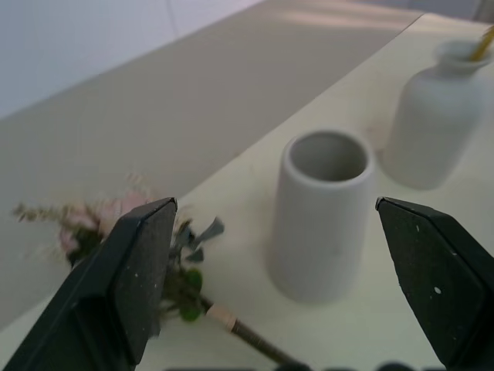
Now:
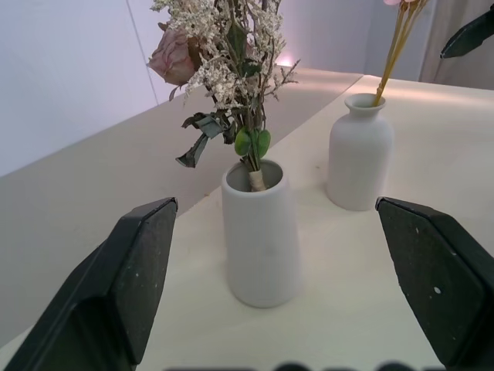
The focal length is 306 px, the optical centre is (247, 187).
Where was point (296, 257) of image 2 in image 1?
[356, 252]
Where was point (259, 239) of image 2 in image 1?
[322, 236]
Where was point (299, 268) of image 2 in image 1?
[355, 261]
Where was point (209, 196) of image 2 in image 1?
[241, 157]
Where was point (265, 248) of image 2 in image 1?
[326, 246]
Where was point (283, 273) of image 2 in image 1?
[341, 270]
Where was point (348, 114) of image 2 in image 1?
[434, 68]
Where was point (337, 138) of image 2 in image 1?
[413, 100]
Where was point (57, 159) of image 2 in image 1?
[66, 100]
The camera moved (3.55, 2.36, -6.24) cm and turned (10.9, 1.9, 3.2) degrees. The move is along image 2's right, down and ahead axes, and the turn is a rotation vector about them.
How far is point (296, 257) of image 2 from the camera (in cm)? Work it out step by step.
In image 1: (356, 252)
Lens distortion: small
With the camera's turn undone = (356, 252) rotated by (-10.9, -1.9, -3.2) degrees = (356, 309)
Disparity in x = 356 - 296 = 60 px
Pixels from centre = 356 - 247 = 109 px
Depth = (focal length × move right - pixels from centre × move ahead) / disparity = (306 × 3.55 - 109 × (-6.24)) / 60 = (1086.3 - (-680.16)) / 60 = 1766.46 / 60 = 29.4 cm
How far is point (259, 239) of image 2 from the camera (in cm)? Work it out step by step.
In image 1: (322, 236)
Lens distortion: small
With the camera's turn undone = (322, 236) rotated by (-10.9, -1.9, -3.2) degrees = (319, 293)
Disparity in x = 319 - 259 = 60 px
Pixels from centre = 319 - 247 = 72 px
Depth = (focal length × move right - pixels from centre × move ahead) / disparity = (306 × 3.55 - 72 × (-6.24)) / 60 = (1086.3 - (-449.28)) / 60 = 1535.58 / 60 = 25.6 cm
